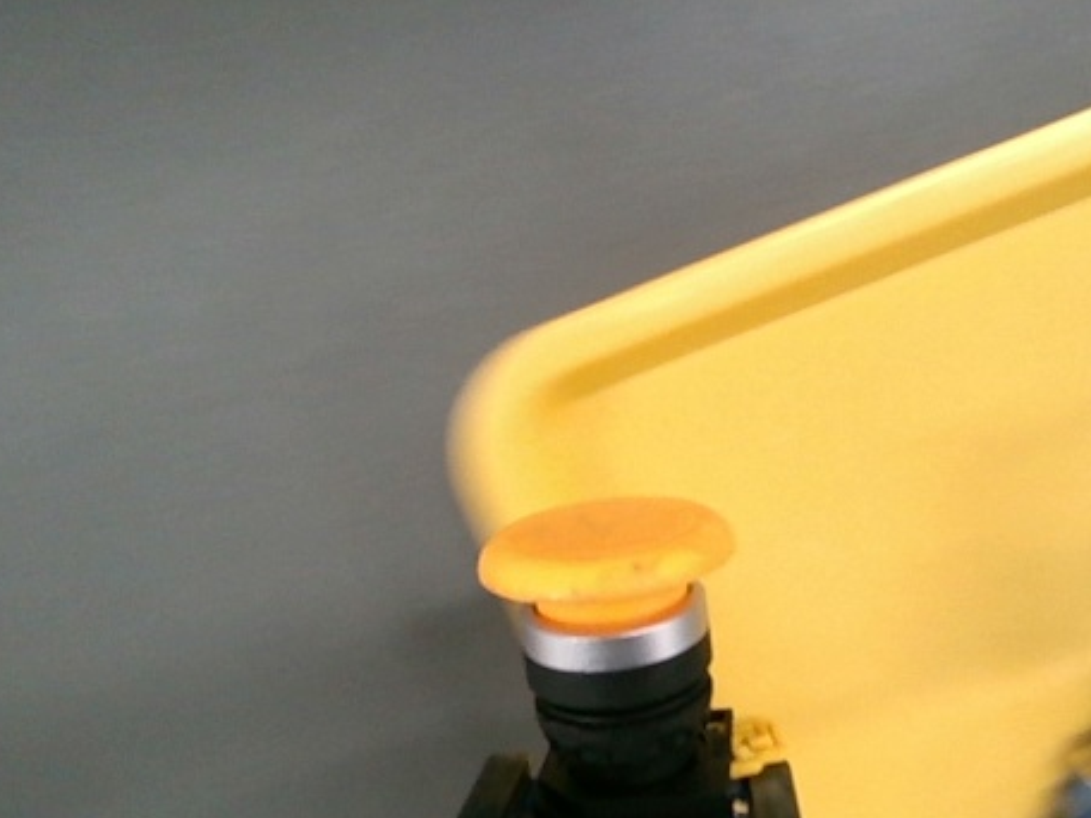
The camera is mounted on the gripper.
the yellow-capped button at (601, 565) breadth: 4 centimeters
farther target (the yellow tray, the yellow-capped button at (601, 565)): the yellow tray
